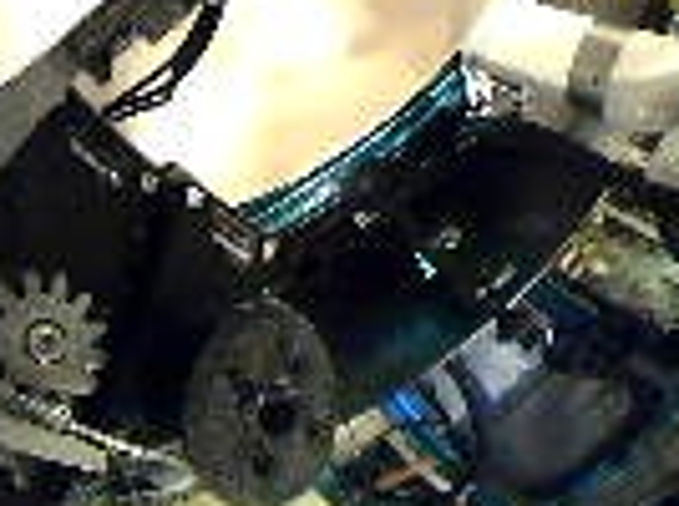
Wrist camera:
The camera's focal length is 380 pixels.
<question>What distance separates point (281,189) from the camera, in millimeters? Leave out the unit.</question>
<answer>403</answer>
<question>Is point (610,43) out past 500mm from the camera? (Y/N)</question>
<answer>N</answer>
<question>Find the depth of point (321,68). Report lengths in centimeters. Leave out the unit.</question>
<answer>24.0</answer>
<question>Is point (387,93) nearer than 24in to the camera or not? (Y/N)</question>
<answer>Y</answer>
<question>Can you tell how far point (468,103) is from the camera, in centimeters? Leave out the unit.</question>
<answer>46.4</answer>
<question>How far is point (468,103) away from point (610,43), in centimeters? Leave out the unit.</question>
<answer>19.4</answer>
